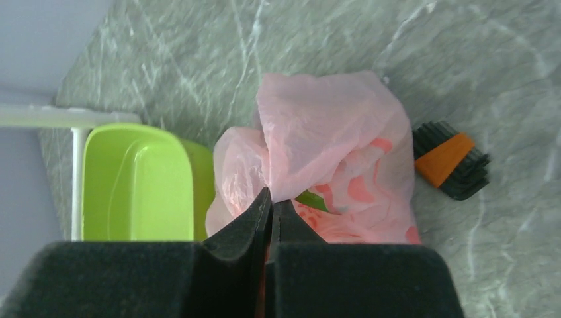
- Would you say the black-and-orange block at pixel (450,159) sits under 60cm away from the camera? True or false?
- true
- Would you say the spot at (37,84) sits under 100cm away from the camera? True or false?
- true
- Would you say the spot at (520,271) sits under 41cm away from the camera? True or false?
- true
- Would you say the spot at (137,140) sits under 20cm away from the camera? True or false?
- false
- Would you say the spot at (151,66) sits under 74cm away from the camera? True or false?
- true
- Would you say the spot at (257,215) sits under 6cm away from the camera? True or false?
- false
